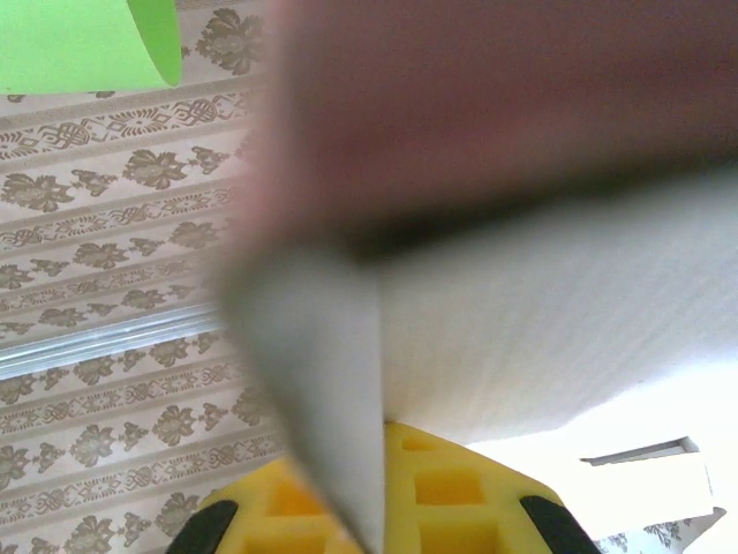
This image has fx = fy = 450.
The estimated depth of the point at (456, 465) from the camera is 72 mm.
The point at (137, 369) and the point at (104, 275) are 210 mm apart.
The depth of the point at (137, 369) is 807 mm.
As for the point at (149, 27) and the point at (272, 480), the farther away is the point at (149, 27).
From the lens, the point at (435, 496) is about 73 mm away.
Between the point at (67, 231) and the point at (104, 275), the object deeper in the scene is the point at (104, 275).
